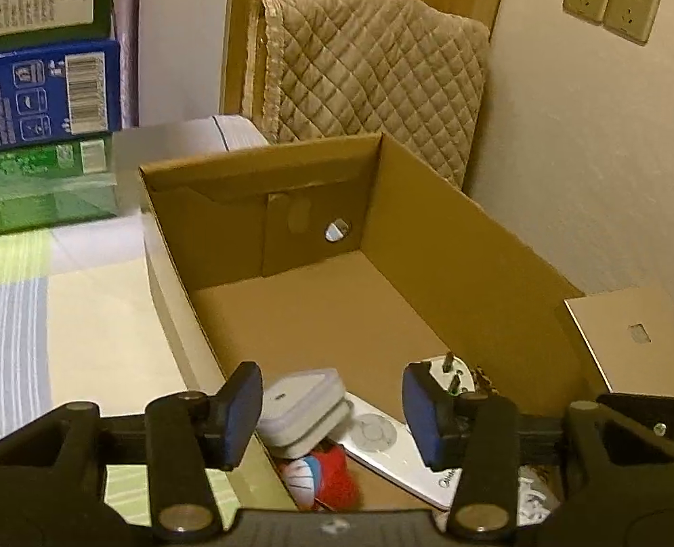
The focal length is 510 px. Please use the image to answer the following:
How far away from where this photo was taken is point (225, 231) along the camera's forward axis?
15.81 inches

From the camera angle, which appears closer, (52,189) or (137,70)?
(52,189)

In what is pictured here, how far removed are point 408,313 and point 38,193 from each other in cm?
37.1

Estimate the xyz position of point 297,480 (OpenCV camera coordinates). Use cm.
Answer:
(-2.3, 11.9, 27.1)

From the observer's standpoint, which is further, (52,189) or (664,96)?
(664,96)

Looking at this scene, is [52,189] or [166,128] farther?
[166,128]

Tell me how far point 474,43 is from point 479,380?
0.607 m

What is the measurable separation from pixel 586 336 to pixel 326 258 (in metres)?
0.310

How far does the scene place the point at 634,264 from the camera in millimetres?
712

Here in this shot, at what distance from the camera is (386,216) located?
453 millimetres

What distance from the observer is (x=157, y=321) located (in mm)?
399

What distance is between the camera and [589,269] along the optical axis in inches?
31.27

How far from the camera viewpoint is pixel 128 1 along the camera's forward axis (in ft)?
3.836

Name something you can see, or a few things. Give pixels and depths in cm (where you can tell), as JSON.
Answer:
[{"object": "white adapter", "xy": [303, 407], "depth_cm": 29.0}, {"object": "white plug", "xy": [446, 373]}]

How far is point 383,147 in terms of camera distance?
0.428 metres

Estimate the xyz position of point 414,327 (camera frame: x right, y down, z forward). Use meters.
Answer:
(0.067, 0.047, 0.435)

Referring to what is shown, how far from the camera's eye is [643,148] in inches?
25.59

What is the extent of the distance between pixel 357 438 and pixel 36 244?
0.359 metres
